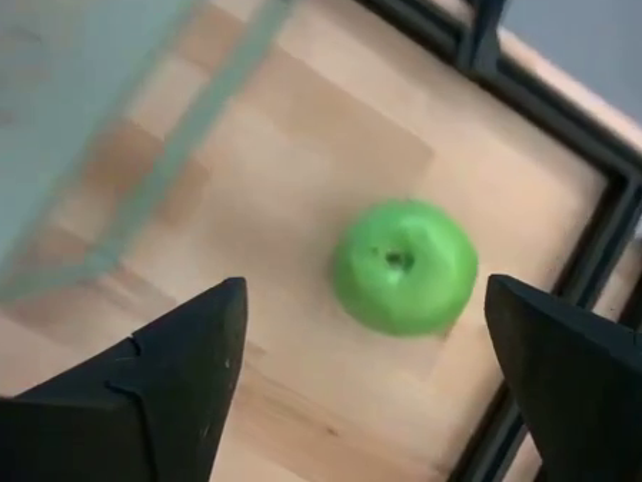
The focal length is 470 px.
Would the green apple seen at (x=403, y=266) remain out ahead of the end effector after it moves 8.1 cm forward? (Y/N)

Y

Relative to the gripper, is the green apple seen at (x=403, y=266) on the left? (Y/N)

N

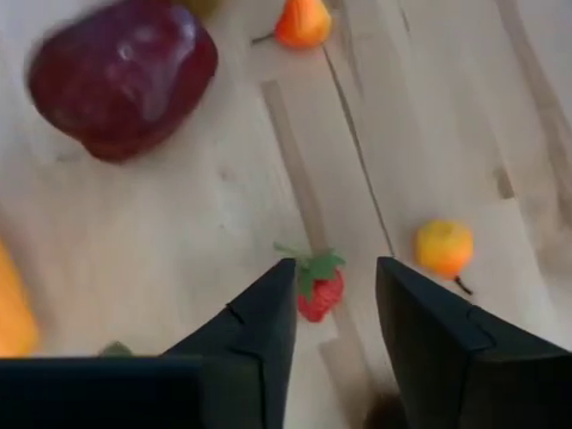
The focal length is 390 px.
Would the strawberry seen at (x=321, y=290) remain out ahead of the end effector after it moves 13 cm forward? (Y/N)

N

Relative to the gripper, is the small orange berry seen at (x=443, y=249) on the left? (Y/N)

N

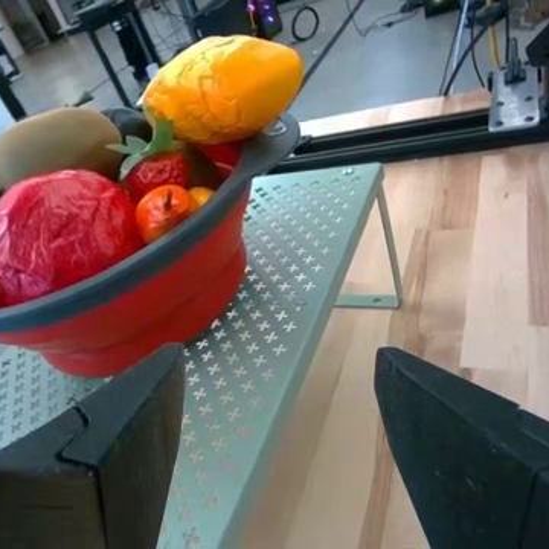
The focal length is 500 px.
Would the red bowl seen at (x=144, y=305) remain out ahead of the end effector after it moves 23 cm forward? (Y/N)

N

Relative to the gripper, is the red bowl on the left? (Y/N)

Y

